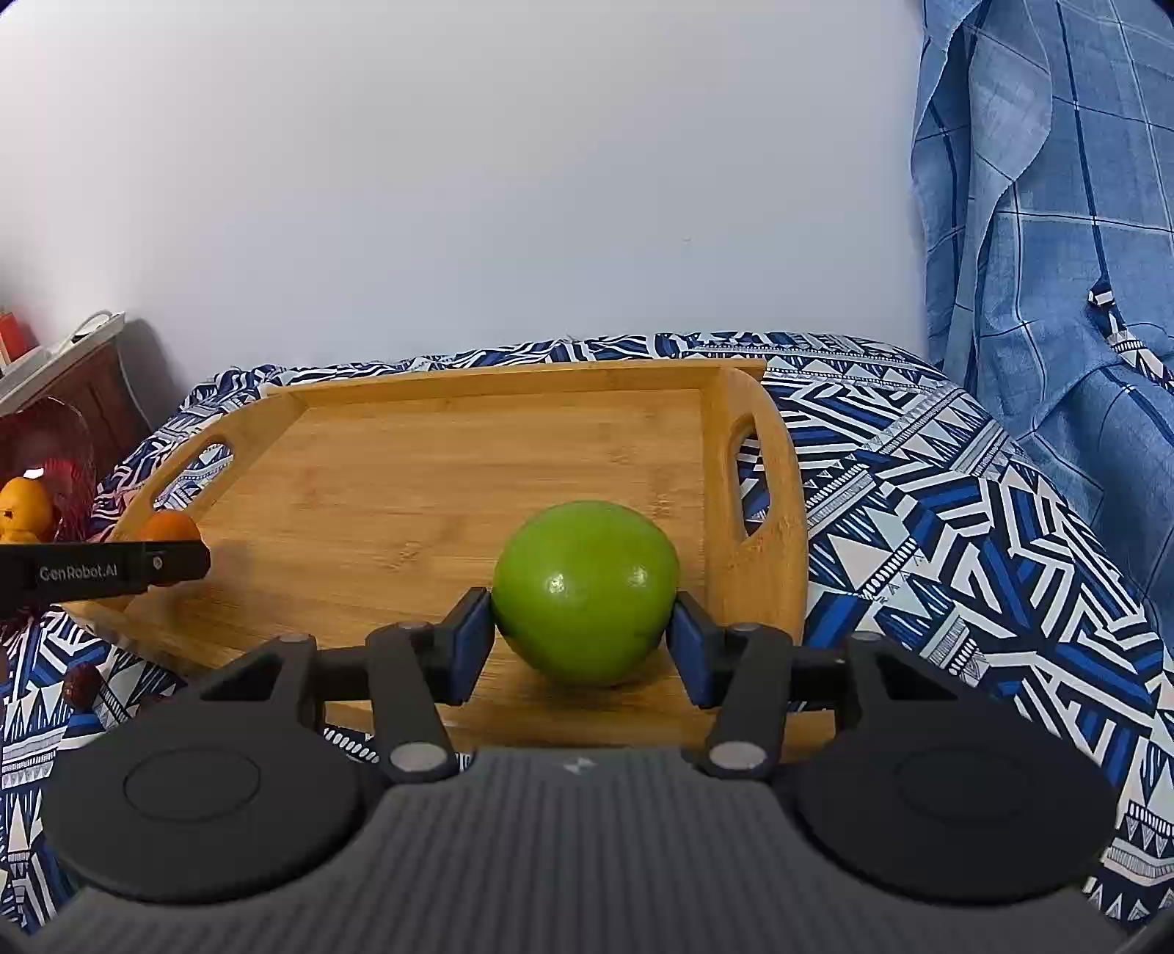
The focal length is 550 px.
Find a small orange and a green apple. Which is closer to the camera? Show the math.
Small orange: at (165, 525), depth ≈ 20.5 cm
Green apple: at (585, 581), depth ≈ 12.3 cm
Comparison: 12.3 < 20.5
Closer to the camera: green apple
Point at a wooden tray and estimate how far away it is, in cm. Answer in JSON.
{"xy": [360, 505], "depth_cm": 27.6}
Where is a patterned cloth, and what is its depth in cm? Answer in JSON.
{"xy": [943, 544], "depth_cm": 21.8}
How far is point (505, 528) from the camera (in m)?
0.246
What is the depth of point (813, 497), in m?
0.256
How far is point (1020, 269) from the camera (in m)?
0.323
